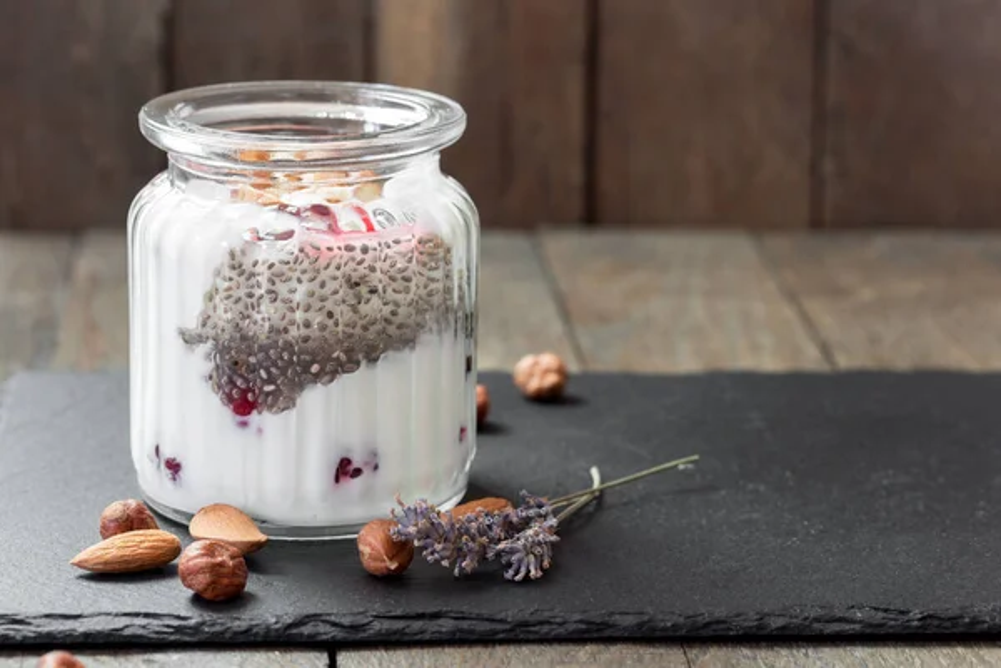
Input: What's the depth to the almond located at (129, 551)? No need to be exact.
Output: The almond located at (129, 551) lies at roughly 57 cm from the camera.
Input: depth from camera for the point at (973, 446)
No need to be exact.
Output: Looking through the camera, the point at (973, 446) is about 68 cm away.
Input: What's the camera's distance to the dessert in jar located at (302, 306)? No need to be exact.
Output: Judging by eye, the dessert in jar located at (302, 306) is 58 cm from the camera.
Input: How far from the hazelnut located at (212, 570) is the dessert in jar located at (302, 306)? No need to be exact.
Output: From the dessert in jar located at (302, 306) to the hazelnut located at (212, 570) it is 6 cm.
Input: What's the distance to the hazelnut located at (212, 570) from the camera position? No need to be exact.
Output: The photo places the hazelnut located at (212, 570) at a depth of 56 cm.
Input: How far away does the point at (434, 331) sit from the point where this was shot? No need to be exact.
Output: The distance between the lens and the point at (434, 331) is 60 cm.
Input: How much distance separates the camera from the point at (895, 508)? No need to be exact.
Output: The point at (895, 508) is at a depth of 63 cm.
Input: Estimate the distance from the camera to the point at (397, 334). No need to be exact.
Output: From the viewpoint of this photo, the point at (397, 334) is 59 cm away.
